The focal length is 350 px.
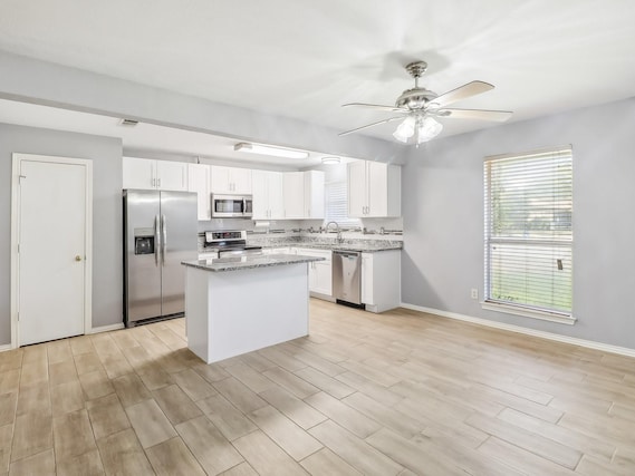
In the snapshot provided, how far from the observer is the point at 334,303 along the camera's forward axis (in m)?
5.69

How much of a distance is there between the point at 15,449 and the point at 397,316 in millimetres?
4072

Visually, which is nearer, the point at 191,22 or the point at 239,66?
the point at 191,22

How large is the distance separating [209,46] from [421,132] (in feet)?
5.23

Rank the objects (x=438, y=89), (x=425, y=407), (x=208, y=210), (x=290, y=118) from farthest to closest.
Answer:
(x=208, y=210)
(x=290, y=118)
(x=438, y=89)
(x=425, y=407)

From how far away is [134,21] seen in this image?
203 cm

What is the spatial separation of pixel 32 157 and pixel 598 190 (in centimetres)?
605

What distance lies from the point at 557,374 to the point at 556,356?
0.48 m

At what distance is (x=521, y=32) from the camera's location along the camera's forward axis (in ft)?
7.07

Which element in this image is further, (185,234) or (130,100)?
(185,234)

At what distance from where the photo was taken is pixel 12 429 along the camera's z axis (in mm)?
2303

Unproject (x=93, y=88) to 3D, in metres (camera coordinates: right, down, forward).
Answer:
(-1.68, -1.12, 2.64)

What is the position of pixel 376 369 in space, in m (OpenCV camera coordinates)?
(0.54, 1.19, 3.15)

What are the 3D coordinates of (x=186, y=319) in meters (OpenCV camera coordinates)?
(-1.40, 0.87, 3.77)

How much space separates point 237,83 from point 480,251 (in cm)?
350

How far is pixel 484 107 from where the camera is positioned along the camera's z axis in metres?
3.50

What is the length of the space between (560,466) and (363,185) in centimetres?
426

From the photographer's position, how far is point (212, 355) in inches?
132

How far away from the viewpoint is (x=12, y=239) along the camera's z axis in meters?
3.82

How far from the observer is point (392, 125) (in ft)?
13.4

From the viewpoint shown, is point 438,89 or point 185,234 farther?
point 185,234

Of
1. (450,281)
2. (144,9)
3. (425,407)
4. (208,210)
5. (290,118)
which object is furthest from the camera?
(208,210)

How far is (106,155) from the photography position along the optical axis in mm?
4407
